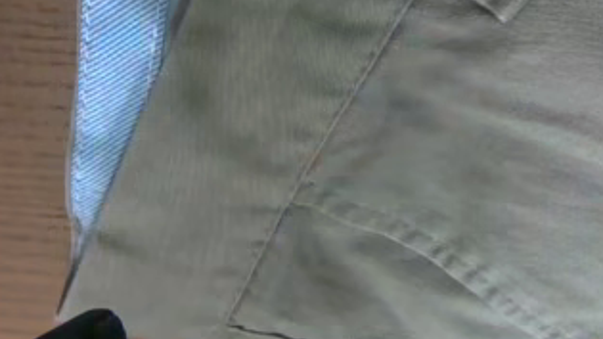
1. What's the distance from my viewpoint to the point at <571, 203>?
~14.9 cm.
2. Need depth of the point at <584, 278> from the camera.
~16.7 cm.
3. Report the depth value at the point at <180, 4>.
~12.3 cm.
